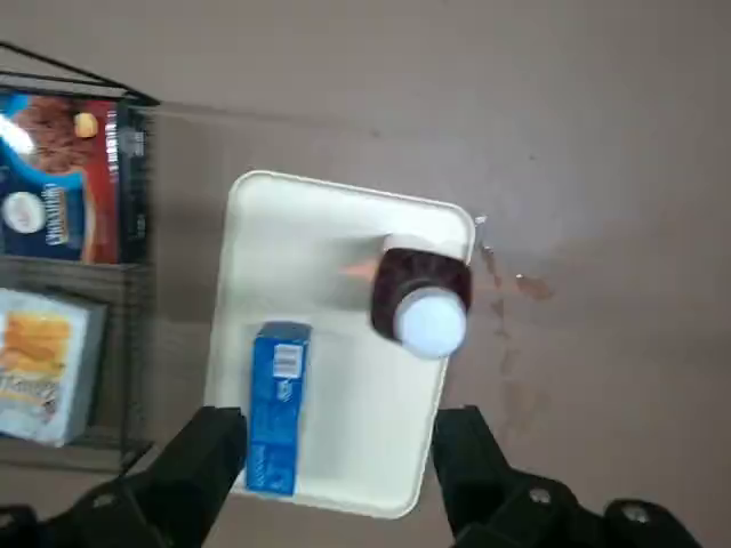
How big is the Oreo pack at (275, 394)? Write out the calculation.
Actual size ~ 18.4 cm
Opposite edges: (266, 493), (283, 322)
Size in pixels = sqrt((283 - 266)**2 + (493 - 322)**2) = 172 px
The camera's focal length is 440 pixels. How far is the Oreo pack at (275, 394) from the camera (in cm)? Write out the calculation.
Depth = focal length * actual size / size in pixels = 440 * 18.4 / 172 = 47.1 cm
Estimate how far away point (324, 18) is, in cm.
45.1
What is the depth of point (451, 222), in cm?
48.2
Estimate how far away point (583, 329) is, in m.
0.502
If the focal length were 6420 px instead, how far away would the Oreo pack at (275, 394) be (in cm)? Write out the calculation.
Depth = focal length * actual size / size in pixels = 6420 * 18.4 / 172 = 686.8 cm
